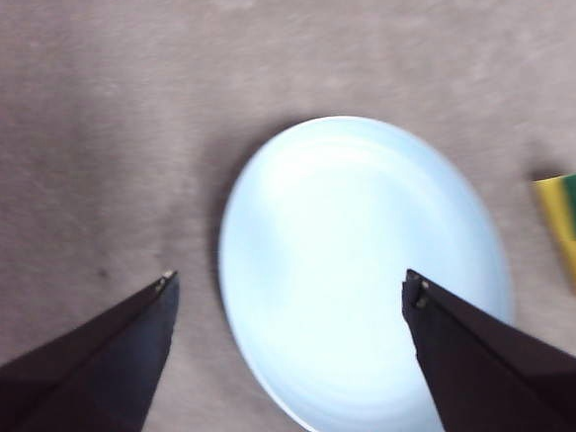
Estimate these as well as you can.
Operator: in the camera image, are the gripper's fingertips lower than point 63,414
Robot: no
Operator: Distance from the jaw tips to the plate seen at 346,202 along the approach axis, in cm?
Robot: 17.9 cm
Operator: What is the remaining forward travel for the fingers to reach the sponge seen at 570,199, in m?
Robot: 0.231 m
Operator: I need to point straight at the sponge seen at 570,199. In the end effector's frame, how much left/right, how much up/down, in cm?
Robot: 23.0 cm to the right, 6.1 cm down
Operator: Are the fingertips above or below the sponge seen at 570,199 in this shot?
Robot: below
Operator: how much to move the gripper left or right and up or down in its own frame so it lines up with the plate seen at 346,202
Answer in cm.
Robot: 3.9 cm to the right, 4.3 cm down
